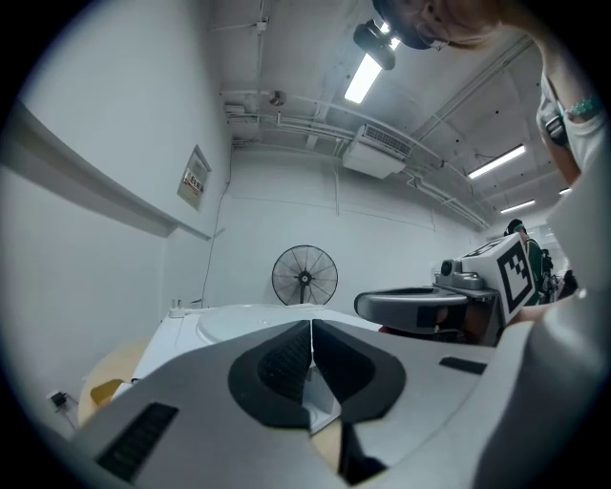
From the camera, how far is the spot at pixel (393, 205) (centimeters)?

241.5 cm

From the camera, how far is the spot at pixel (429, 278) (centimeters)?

238.3 cm

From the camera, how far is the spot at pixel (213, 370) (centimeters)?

5.0 cm

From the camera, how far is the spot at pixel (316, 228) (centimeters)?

202.5 cm

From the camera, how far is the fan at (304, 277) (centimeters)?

163.5 cm

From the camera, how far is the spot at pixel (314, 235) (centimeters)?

200.2 cm

